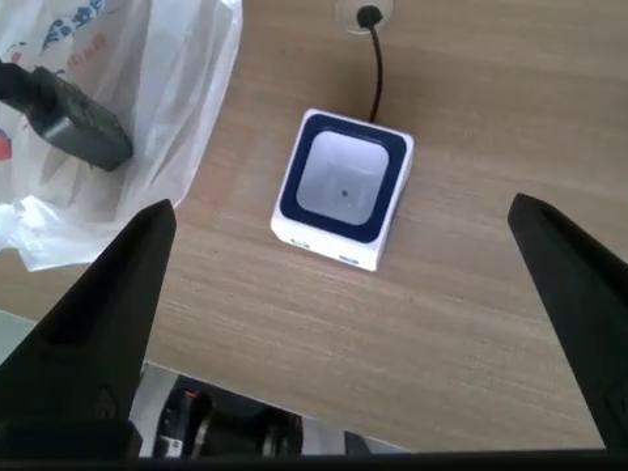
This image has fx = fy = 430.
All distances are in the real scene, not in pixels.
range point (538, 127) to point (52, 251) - 17.5 inches
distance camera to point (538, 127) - 15.6 inches
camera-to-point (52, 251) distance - 13.9 inches
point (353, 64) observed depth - 16.9 inches
